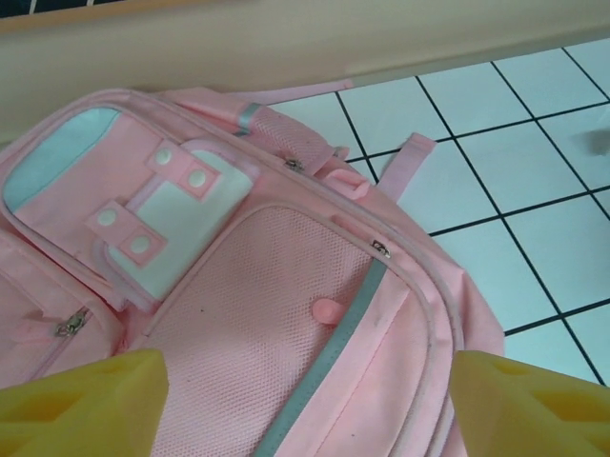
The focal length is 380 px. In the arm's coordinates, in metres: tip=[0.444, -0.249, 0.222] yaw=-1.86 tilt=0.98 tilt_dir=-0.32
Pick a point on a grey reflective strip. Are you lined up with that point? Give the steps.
Grey reflective strip: pixel (312, 380)
Where the gripper would land if lowered vertically: (297, 408)
Gap right in the picture ~ 0.008 m
Gap up in the picture ~ 0.015 m
Picture right, in the arm's axes = (cos(yaw), sin(yaw)) = (cos(-1.86), sin(-1.86)) = (-0.285, -0.958)
Picture up, in the arm's axes = (-sin(yaw), cos(yaw)) = (0.958, -0.285)
Move = gap right * picture right + gap up * picture up = 0.008 * (-0.285, -0.958) + 0.015 * (0.958, -0.285) = (0.012, -0.012) m
Goal = tip + move = (0.444, -0.249) + (0.012, -0.012) = (0.456, -0.261) m
Distance to move = sqrt(0.012**2 + (-0.012)**2) = 0.017 m
Lined up (within 0.02 m)? 0.017 < 0.02, so yes
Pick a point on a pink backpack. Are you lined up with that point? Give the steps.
Pink backpack: pixel (189, 224)
Where the gripper would land if lowered vertically: (297, 408)
Gap right in the picture ~ -0.074 m
Gap up in the picture ~ 0.113 m
Picture right, in the arm's axes = (cos(yaw), sin(yaw)) = (cos(-1.86), sin(-1.86)) = (-0.285, -0.958)
Picture up, in the arm's axes = (-sin(yaw), cos(yaw)) = (0.958, -0.285)
Move = gap right * picture right + gap up * picture up = -0.074 * (-0.285, -0.958) + 0.113 * (0.958, -0.285) = (0.129, 0.039) m
Goal = tip + move = (0.444, -0.249) + (0.129, 0.039) = (0.573, -0.210) m
Distance to move = sqrt(0.129**2 + 0.039**2) = 0.135 m
Lined up (within 0.02 m)? 0.135 >= 0.02, so no
